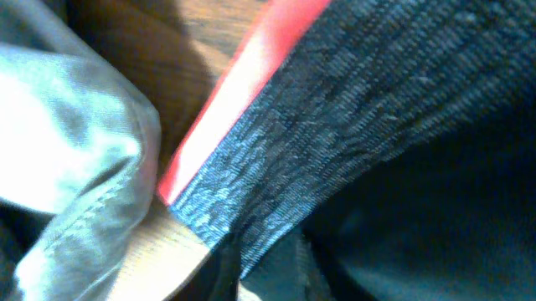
(1) wrist view, how much up or down to line the jaws with the dark fabric @ x=406, y=70? Reply in plain English.
Solution: The TCP, moving up or down in the tool frame to center on the dark fabric @ x=406, y=70, needs to go 6.1 cm up.
(2) lateral offset of the dark fabric @ x=406, y=70 from the gripper fingers? Reply in plain English.
Solution: Measured left/right from the fingertips, the dark fabric @ x=406, y=70 sits 3.3 cm right.
